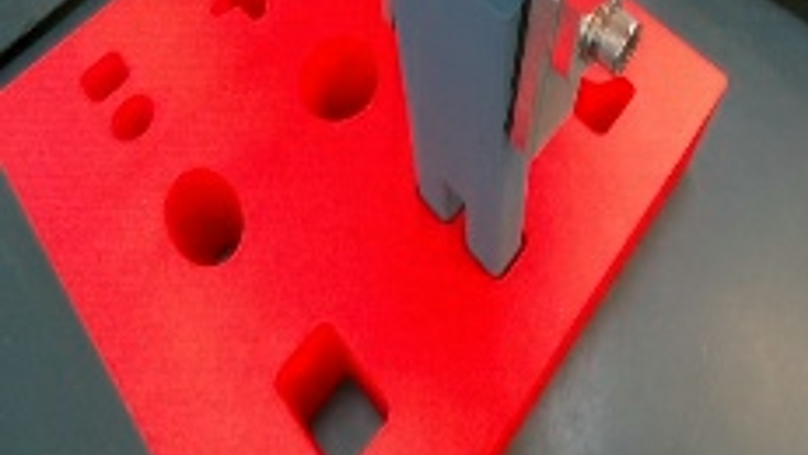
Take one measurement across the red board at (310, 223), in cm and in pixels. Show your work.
Actual size ≈ 23.6 cm
Endpoints: (49, 55), (546, 376)
Size in pixels = √((546 − 49)² + (376 − 55)²) = 592 px
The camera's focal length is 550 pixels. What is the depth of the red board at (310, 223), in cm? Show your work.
Depth = focal length × actual size ÷ size in pixels = 550 × 23.6 ÷ 592 = 21.9 cm
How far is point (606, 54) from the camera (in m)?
0.107
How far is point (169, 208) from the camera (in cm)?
21.3
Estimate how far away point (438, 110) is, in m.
0.154
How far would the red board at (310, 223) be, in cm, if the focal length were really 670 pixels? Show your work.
Depth = focal length × actual size ÷ size in pixels = 670 × 23.6 ÷ 592 = 26.7 cm
